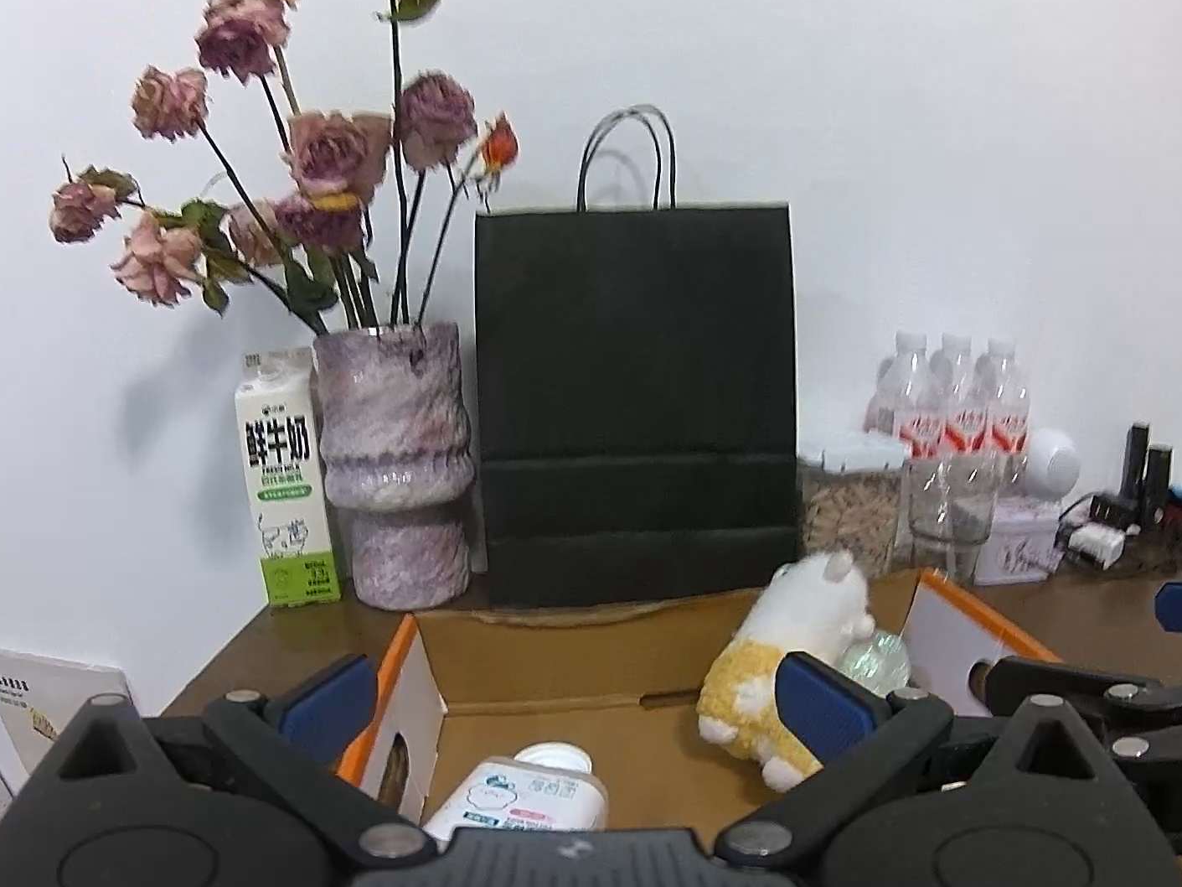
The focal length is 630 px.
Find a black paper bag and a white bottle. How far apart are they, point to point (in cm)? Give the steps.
Black paper bag: at (636, 344), depth ≈ 47.1 cm
White bottle: at (906, 390), depth ≈ 54.6 cm
Offset in the image plane ≈ 27.6 cm
Depth offset = 54.6 - 47.1 = 7.5 cm
Straight-line distance = sqrt(offset in the image plane^2 + depth offset^2) = sqrt(27.6^2 + 7.5^2) = 28.6 cm
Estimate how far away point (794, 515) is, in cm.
50.1
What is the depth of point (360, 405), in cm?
46.7
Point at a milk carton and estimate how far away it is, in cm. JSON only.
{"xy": [273, 402], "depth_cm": 49.5}
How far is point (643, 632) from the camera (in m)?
0.36
